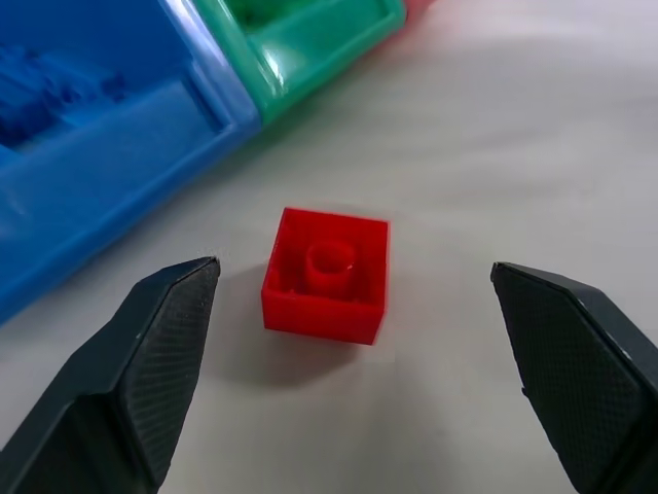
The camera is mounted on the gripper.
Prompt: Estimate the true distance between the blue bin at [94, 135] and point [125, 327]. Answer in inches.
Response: 2.4in.

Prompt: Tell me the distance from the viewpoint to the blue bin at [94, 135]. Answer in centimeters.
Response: 10.1cm.

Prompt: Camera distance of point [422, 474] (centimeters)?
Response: 9.5cm.

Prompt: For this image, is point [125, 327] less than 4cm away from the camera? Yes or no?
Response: No.

